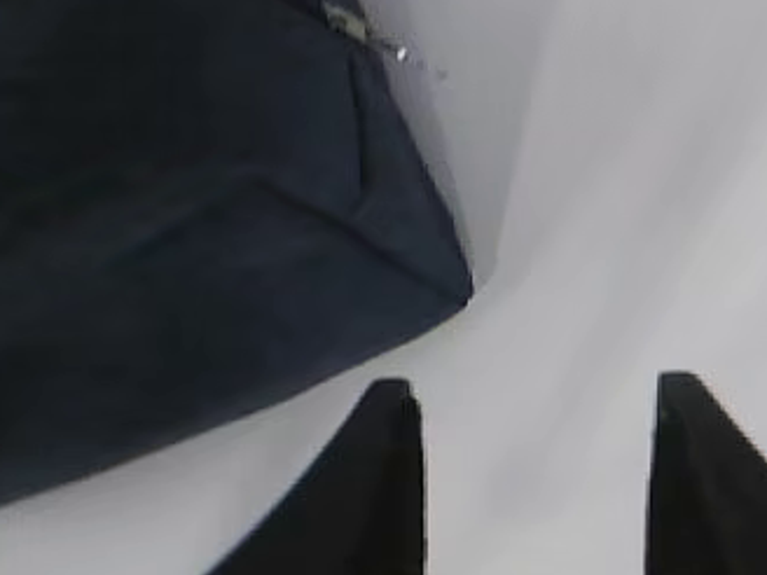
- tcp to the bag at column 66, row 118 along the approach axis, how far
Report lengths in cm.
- About 12.2 centimeters.
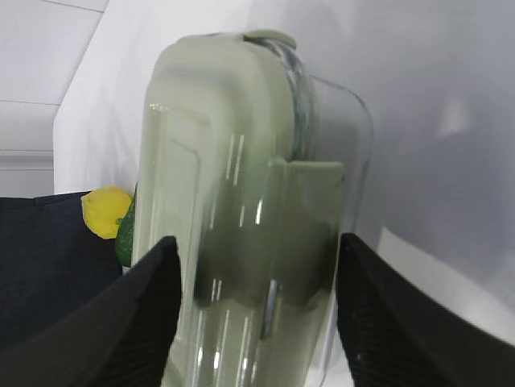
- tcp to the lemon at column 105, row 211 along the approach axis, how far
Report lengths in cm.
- About 23.3 centimeters.
